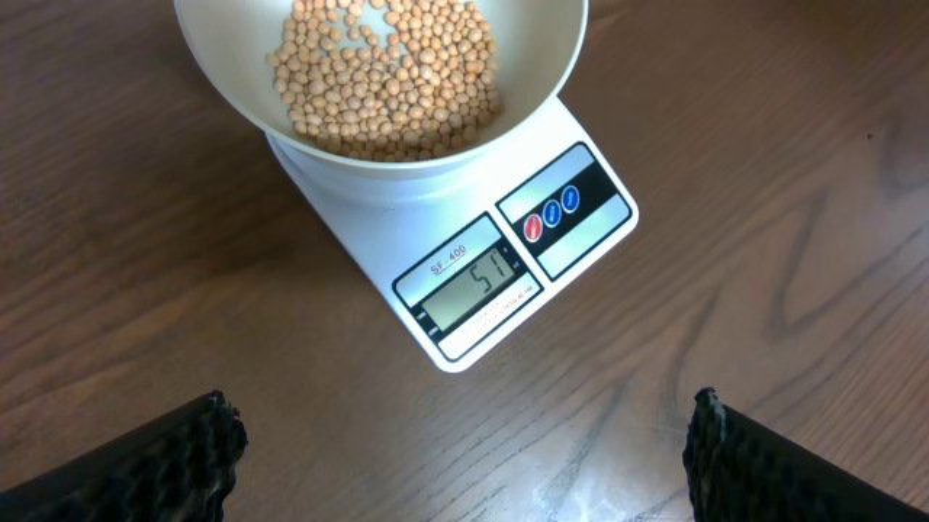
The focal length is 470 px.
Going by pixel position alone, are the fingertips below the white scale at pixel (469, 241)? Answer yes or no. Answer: Yes.
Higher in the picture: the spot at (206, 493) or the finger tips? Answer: In the picture, the finger tips appear higher than the spot at (206, 493).
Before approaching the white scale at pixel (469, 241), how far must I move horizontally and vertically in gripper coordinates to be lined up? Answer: Move 0.001 m to the right and 0.032 m down.
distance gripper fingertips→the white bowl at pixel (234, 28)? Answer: The gap is 0.210 m.
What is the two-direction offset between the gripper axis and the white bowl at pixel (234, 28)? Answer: The in-plane displacement from the gripper axis to the white bowl at pixel (234, 28) amounts to 0.106 m to the left and 0.074 m up.
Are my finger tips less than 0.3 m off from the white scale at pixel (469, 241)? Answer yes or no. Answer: Yes
